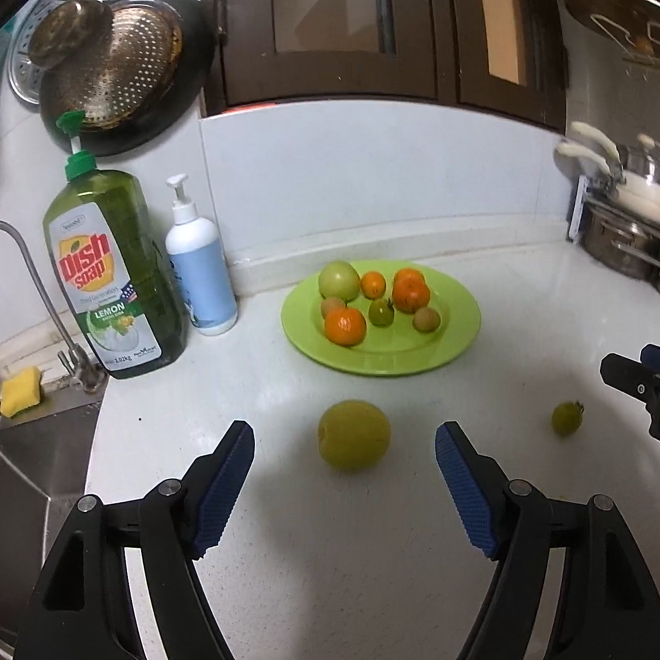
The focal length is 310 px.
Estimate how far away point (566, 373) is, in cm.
26.6
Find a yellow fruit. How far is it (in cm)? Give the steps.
Position in the image: (352, 431)
Endpoints: (318, 435), (390, 435)
Size in pixels = 390 - 318 = 72 px
Actual size ≈ 4.7 cm
Distance from the camera = focal length · actual size / size in pixels = 310 · 4.7 / 72 = 20.2 cm
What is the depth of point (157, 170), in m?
0.282
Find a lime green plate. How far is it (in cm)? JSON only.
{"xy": [397, 349], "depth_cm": 30.5}
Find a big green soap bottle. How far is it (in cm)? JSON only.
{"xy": [107, 260], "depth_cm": 21.6}
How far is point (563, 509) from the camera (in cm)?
6.3
